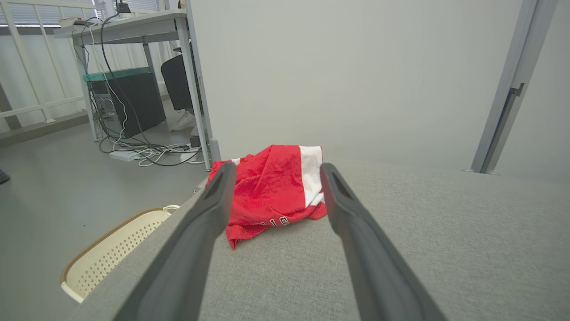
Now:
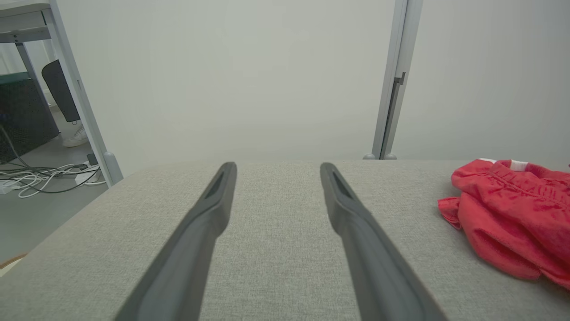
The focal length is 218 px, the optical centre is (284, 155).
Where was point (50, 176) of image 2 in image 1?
[161, 152]
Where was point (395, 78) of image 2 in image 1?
[511, 89]
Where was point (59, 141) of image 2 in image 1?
[165, 125]
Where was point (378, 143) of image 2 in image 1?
[481, 157]
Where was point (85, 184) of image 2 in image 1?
[187, 162]
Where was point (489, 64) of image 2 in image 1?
out of view
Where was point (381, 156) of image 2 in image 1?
[482, 171]
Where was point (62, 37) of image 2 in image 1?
[192, 41]
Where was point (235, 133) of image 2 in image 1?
[325, 132]
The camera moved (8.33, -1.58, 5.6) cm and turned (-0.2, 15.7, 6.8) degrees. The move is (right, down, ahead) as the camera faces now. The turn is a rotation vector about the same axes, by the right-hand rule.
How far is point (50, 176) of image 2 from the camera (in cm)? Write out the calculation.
Match in image 1: (161, 152)
Lens distortion: too large to triangulate
Estimated depth ≈ 110.5 cm
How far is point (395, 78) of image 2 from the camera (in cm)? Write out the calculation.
Match in image 1: (511, 89)
Lens distortion: too large to triangulate
Estimated depth ≈ 64.3 cm
